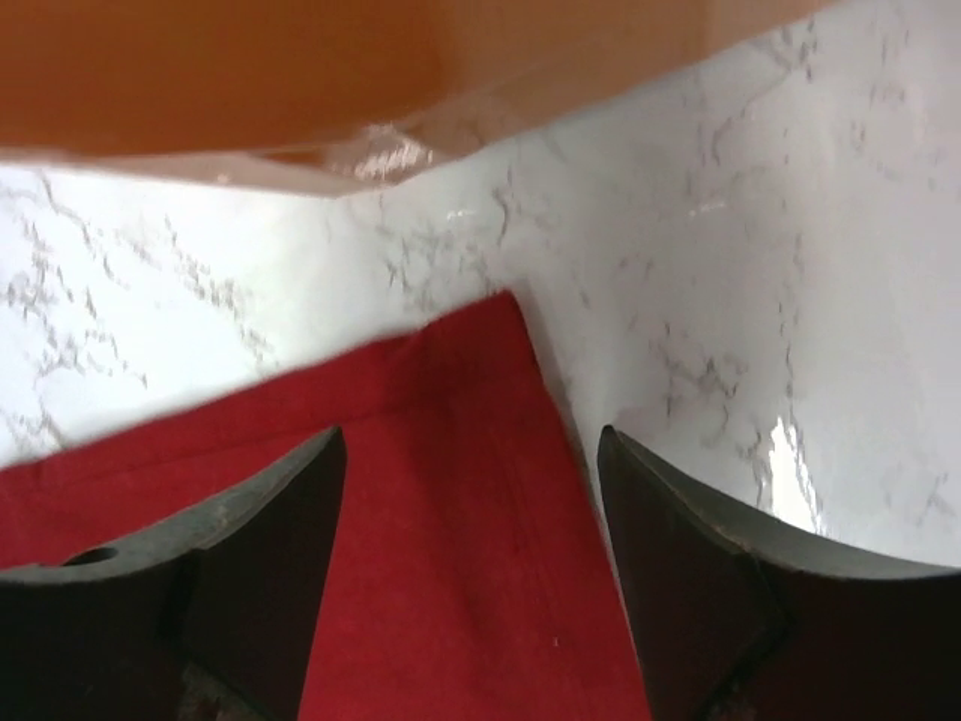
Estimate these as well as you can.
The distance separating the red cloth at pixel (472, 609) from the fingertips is 55 mm.
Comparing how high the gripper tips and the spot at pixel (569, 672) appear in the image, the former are higher.
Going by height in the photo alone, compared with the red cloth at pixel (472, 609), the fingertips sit higher.
